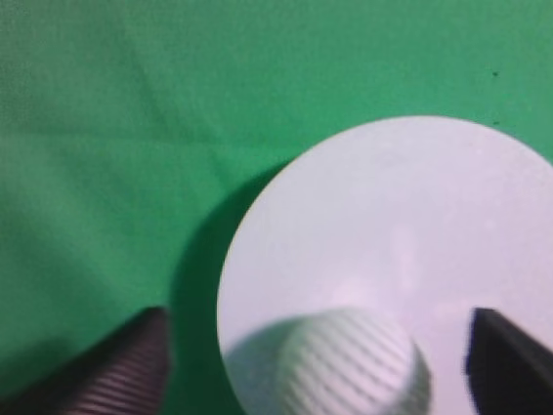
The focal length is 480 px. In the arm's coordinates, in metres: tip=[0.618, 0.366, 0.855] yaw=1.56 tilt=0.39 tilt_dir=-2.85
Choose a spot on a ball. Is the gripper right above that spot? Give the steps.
Ball: pixel (354, 386)
Spot straight below the gripper: (321, 344)
Offset right in the image ≈ 0.008 m
Offset up in the image ≈ -0.004 m
Image right, in the arm's axes = (cos(yaw), sin(yaw)) = (cos(1.56), sin(1.56)) = (0.011, 1.000)
Image up, in the arm's axes = (-sin(yaw), cos(yaw)) = (-1.000, 0.011)
Move = offset right × image right + offset up × image up = 0.008 × (0.011, 1.000) + (-0.004) × (-1.000, 0.011) = (0.004, 0.008) m
Target = tip + move = (0.618, 0.366) + (0.004, 0.008) = (0.622, 0.374) m
Distance to move = √(0.004² + 0.008²) = 0.009 m
Lined up (within 0.02 m)? 0.009 < 0.02, so yes
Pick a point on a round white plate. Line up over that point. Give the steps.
Round white plate: pixel (459, 225)
Spot straight below the gripper: (321, 344)
Offset right in the image ≈ 0.039 m
Offset up in the image ≈ 0.030 m
Image right, in the arm's axes = (cos(yaw), sin(yaw)) = (cos(1.56), sin(1.56)) = (0.011, 1.000)
Image up, in the arm's axes = (-sin(yaw), cos(yaw)) = (-1.000, 0.011)
Move = offset right × image right + offset up × image up = 0.039 × (0.011, 1.000) + 0.030 × (-1.000, 0.011) = (-0.030, 0.039) m
Target = tip + move = (0.618, 0.366) + (-0.030, 0.039) = (0.588, 0.405) m
Distance to move = √((-0.030)² + 0.039²) = 0.049 m
Lined up to begin with (within 0.02 m)? 0.049 ≥ 0.02, so no
